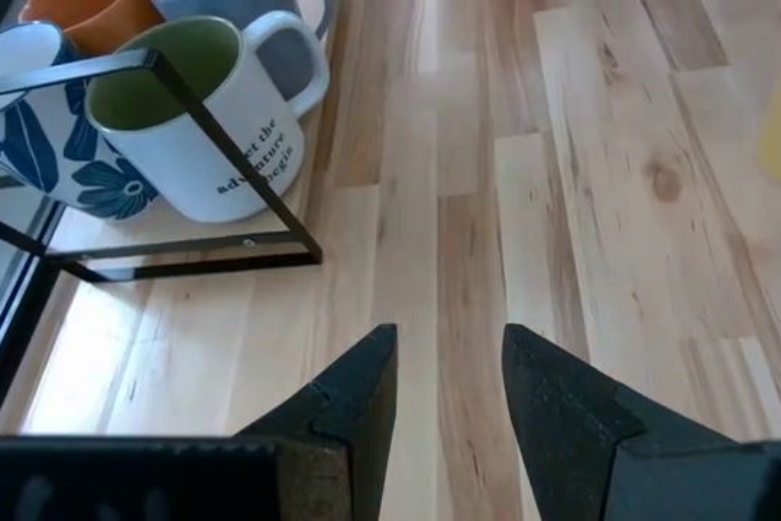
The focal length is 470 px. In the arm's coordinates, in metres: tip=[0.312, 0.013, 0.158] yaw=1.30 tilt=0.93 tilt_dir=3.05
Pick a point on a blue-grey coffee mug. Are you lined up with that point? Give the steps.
Blue-grey coffee mug: pixel (26, 129)
Where the gripper would land if lowered straight down: (508, 465)
Offset right in the picture ≈ -0.226 m
Offset up in the picture ≈ 0.149 m
Picture right, in the arm's axes = (cos(yaw), sin(yaw)) = (cos(1.30), sin(1.30)) = (0.267, 0.964)
Picture up, in the arm's axes = (-sin(yaw), cos(yaw)) = (-0.964, 0.267)
Move = offset right * picture right + offset up * picture up = -0.226 * (0.267, 0.964) + 0.149 * (-0.964, 0.267) = (-0.204, -0.178) m
Goal = tip + move = (0.312, 0.013) + (-0.204, -0.178) = (0.108, -0.165) m
Length of the move = sqrt((-0.204)^2 + (-0.178)^2) = 0.271 m
Lined up (within 0.02 m)? 0.271 >= 0.02, so no
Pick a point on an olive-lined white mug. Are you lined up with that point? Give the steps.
Olive-lined white mug: pixel (142, 120)
Where the gripper would land if lowered straight down: (508, 465)
Offset right in the picture ≈ -0.169 m
Offset up in the picture ≈ 0.157 m
Picture right, in the arm's axes = (cos(yaw), sin(yaw)) = (cos(1.30), sin(1.30)) = (0.267, 0.964)
Picture up, in the arm's axes = (-sin(yaw), cos(yaw)) = (-0.964, 0.267)
Move = offset right * picture right + offset up * picture up = -0.169 * (0.267, 0.964) + 0.157 * (-0.964, 0.267) = (-0.196, -0.121) m
Goal = tip + move = (0.312, 0.013) + (-0.196, -0.121) = (0.116, -0.108) m
Length of the move = sqrt((-0.196)^2 + (-0.121)^2) = 0.230 m
Lined up (within 0.02 m)? 0.230 >= 0.02, so no
